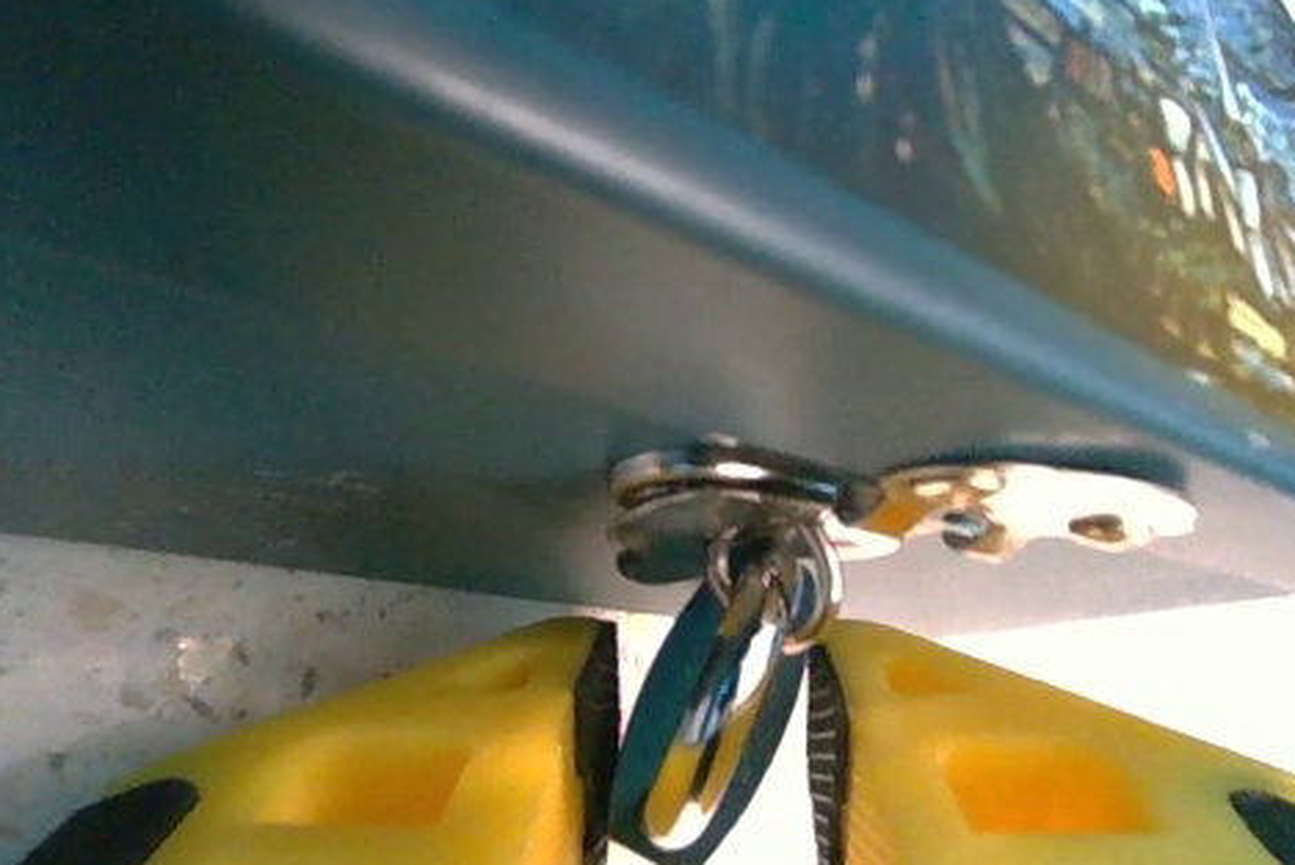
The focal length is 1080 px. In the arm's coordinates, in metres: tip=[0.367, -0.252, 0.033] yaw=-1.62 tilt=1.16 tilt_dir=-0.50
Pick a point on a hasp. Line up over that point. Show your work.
Hasp: at (918, 504)
Going straight down, the gripper lands at: (710, 675)
Error right in the image ~ -0.018 m (measured parallel to the ground, though from here the point appears right of the landing spot)
Error up in the image ~ 0.003 m
Image right, in the arm's axes = (cos(yaw), sin(yaw)) = (cos(-1.62), sin(-1.62)) = (-0.049, -0.999)
Image up, in the arm's axes = (-sin(yaw), cos(yaw)) = (0.999, -0.049)
Move = error right * image right + error up * image up = -0.018 * (-0.049, -0.999) + 0.003 * (0.999, -0.049) = (0.004, 0.018) m
New position = tip + move = (0.367, -0.252) + (0.004, 0.018) = (0.371, -0.234) m
Length of the move = sqrt(0.004**2 + 0.018**2) = 0.018 m
Lined up before the move (within 0.02 m)? 0.018 < 0.02, so yes
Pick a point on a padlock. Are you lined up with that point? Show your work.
Padlock: at (705, 725)
Going straight down, the gripper lands at: (710, 675)
Error right in the image ~ -0.014 m
Error up in the image ~ -0.007 m
Image right, in the arm's axes = (cos(yaw), sin(yaw)) = (cos(-1.62), sin(-1.62)) = (-0.049, -0.999)
Image up, in the arm's axes = (-sin(yaw), cos(yaw)) = (0.999, -0.049)
Move = error right * image right + error up * image up = -0.014 * (-0.049, -0.999) + (-0.007) * (0.999, -0.049) = (-0.006, 0.014) m
New position = tip + move = (0.367, -0.252) + (-0.006, 0.014) = (0.361, -0.238) m
Length of the move = sqrt((-0.006)**2 + 0.014**2) = 0.015 m
Lined up (within 0.02 m)? 0.015 < 0.02, so yes
